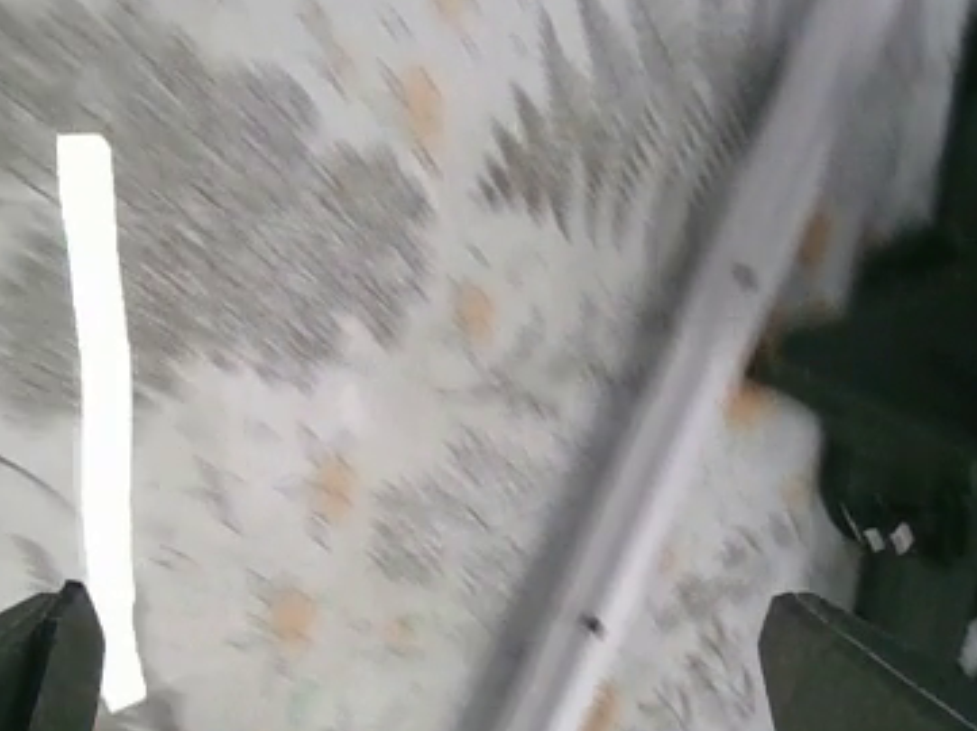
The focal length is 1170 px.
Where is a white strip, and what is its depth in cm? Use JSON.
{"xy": [85, 161], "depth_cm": 22.7}
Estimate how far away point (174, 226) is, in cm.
24.5
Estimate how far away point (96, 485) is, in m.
0.248
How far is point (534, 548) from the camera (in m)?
0.364
